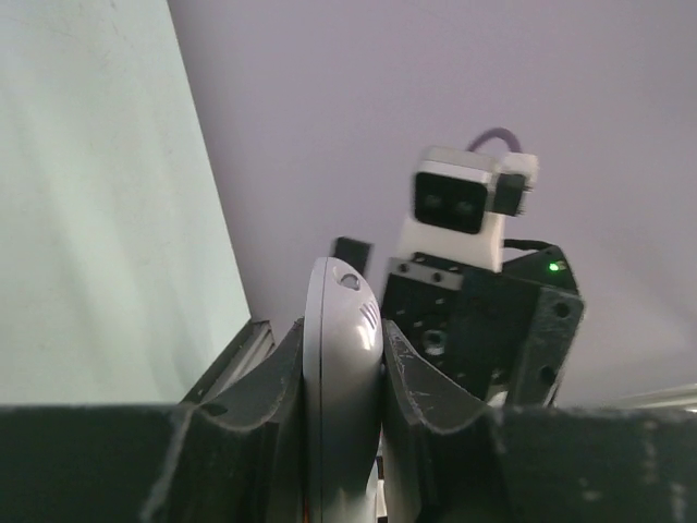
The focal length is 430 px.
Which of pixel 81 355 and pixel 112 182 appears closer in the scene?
pixel 81 355

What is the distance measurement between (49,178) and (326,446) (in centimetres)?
37.4

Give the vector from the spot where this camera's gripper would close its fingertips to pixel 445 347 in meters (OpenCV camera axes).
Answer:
(0.054, 0.028, 0.089)

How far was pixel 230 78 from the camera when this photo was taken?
0.742 metres

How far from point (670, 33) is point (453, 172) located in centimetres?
71.6

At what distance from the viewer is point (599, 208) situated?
746mm

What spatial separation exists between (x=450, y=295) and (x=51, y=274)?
0.312 meters

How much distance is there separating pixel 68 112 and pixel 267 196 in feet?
1.352

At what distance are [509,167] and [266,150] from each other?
608 mm

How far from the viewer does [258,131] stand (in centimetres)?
76.1

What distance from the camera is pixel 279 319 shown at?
0.846 meters

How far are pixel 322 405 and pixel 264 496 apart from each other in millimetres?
37

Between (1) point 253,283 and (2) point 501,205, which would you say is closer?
(2) point 501,205

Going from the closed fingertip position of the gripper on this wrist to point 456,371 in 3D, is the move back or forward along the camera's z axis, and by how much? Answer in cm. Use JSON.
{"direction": "forward", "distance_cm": 8.4}

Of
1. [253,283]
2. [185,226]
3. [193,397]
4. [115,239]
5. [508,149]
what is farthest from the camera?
[253,283]

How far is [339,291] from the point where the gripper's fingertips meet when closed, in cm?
4.3

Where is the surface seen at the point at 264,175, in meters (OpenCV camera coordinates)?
(-0.162, -0.163, 0.779)

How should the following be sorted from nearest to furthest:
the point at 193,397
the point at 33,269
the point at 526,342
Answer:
the point at 526,342 → the point at 33,269 → the point at 193,397

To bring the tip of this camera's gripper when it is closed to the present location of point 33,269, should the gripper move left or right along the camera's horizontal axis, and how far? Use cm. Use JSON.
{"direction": "left", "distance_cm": 24.2}

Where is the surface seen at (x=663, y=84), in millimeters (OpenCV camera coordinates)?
(510, -295, 690)

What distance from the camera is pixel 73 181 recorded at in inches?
15.03

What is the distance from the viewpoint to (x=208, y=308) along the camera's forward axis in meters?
0.608

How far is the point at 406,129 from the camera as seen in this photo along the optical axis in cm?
74.1

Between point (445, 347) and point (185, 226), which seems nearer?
point (445, 347)

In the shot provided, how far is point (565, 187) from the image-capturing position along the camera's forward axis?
74.2 cm

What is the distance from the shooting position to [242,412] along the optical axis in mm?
72

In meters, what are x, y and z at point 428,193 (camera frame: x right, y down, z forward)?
(0.042, -0.039, 0.234)
